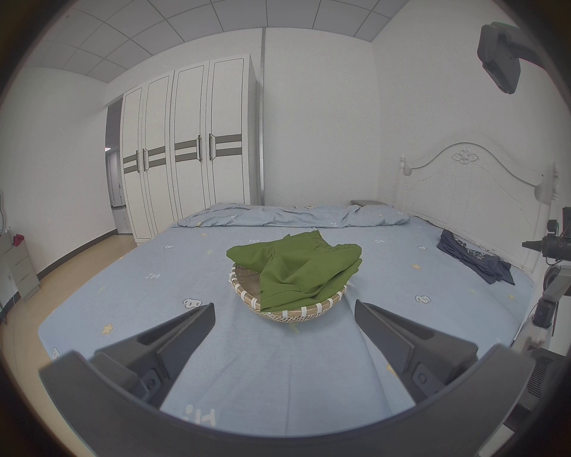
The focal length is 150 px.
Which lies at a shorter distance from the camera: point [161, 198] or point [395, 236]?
Point [395, 236].

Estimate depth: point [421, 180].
105.7 centimeters.

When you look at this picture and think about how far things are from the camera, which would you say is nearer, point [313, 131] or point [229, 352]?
Point [229, 352].

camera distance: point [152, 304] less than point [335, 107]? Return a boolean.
True

